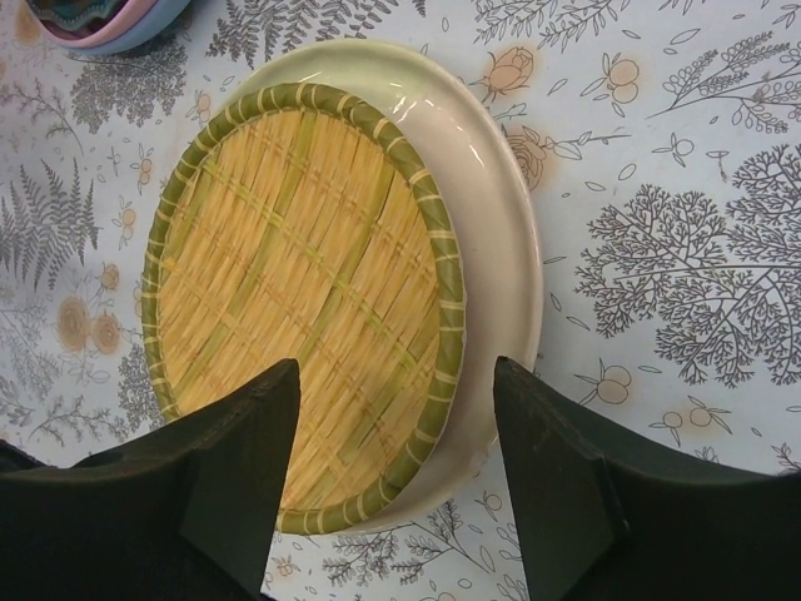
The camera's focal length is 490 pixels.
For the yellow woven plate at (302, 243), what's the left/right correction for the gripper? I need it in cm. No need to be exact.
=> left 4 centimeters
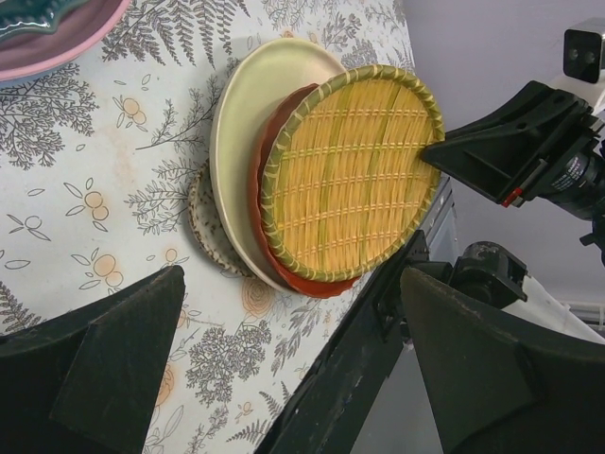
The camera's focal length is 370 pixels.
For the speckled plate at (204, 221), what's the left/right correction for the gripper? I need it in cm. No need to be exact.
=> left 6 centimeters
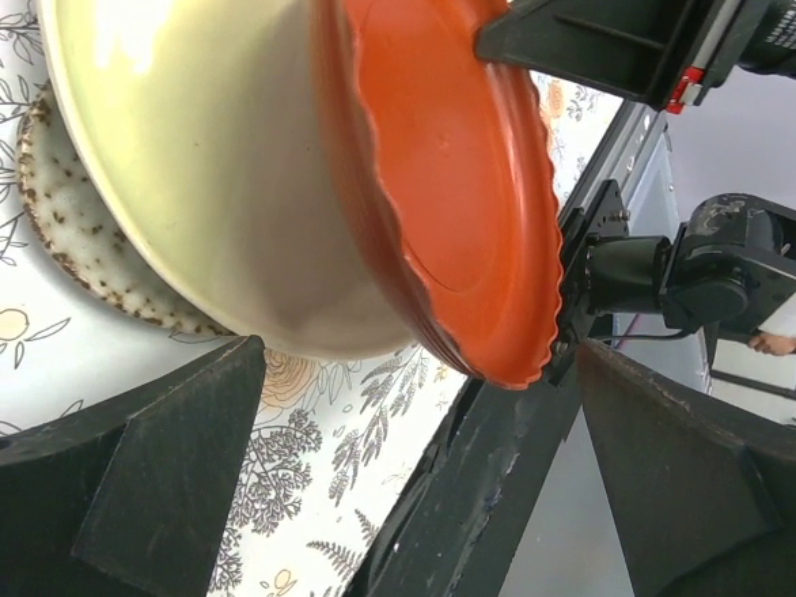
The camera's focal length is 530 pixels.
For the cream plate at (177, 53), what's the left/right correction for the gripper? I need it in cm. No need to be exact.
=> left 7 centimeters
